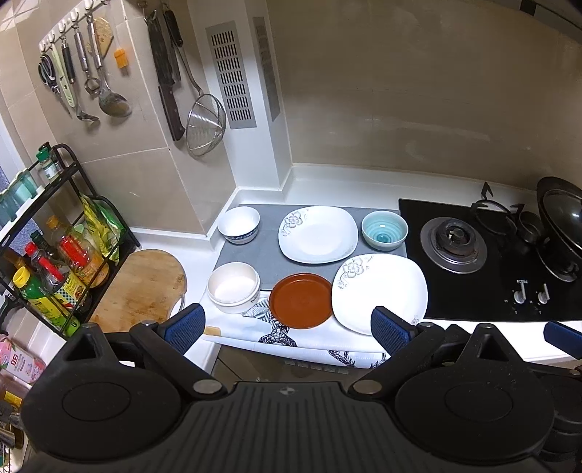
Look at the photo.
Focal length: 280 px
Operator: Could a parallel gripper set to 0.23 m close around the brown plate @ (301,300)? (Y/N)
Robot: Y.
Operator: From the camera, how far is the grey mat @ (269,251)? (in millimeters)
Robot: Approximately 716 mm.
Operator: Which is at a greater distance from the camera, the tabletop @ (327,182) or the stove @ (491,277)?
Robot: The tabletop.
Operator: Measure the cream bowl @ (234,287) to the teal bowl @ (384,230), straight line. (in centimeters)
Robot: Approximately 41.0 cm.
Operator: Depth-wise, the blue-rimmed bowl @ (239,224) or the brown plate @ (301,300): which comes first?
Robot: The brown plate.
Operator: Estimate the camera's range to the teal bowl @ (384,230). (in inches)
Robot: Approximately 27.5 in.
